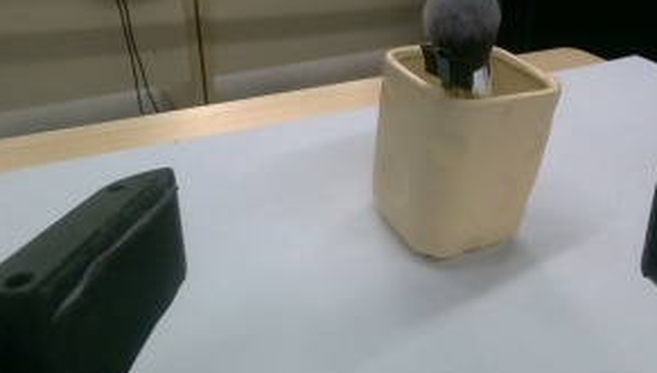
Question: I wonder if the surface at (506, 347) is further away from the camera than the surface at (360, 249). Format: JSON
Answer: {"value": false}

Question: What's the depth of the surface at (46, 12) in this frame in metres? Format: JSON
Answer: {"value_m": 1.208}

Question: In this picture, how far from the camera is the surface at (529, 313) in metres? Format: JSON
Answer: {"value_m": 0.266}

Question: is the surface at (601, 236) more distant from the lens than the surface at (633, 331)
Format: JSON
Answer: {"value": true}

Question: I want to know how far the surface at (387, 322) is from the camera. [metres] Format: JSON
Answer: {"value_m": 0.260}

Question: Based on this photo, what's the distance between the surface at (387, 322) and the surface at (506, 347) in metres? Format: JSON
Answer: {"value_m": 0.062}

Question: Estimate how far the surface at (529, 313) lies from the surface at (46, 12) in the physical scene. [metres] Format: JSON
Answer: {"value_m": 1.326}

